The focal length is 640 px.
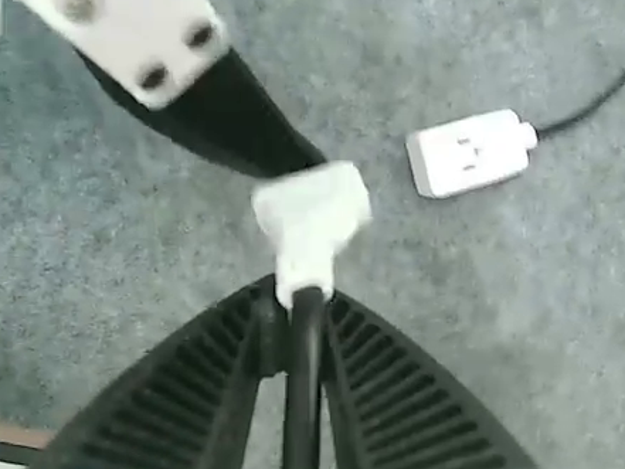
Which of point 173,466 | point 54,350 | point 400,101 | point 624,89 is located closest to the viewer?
point 173,466

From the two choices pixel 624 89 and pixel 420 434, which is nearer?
pixel 420 434

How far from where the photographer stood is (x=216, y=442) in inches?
3.57

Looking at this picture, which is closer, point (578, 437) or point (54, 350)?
point (54, 350)

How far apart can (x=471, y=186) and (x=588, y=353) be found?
0.375 feet

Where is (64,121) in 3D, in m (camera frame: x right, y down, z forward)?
(-0.098, -0.045, 0.256)

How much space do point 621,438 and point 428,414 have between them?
0.287m

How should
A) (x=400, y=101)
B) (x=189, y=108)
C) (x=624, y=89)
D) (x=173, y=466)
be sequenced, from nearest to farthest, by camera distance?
(x=173, y=466)
(x=189, y=108)
(x=400, y=101)
(x=624, y=89)

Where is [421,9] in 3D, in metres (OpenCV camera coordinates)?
(0.050, -0.103, 0.285)

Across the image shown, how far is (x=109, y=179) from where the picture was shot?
0.263 metres

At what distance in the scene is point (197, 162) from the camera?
0.884 ft

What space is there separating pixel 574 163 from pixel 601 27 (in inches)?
2.72

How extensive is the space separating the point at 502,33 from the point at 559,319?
14.3 cm

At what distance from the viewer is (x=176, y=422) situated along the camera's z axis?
92 millimetres

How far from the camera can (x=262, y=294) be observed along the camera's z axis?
12.5 cm

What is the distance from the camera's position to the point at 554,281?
313 mm

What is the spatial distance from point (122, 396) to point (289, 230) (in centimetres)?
4.5

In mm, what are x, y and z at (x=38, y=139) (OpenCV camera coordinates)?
(-107, -37, 255)

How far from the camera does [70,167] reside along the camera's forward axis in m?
0.259

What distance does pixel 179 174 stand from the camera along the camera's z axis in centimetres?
26.8

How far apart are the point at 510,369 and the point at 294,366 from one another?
224mm

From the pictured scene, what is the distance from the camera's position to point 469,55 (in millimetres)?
292

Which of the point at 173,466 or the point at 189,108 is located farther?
the point at 189,108
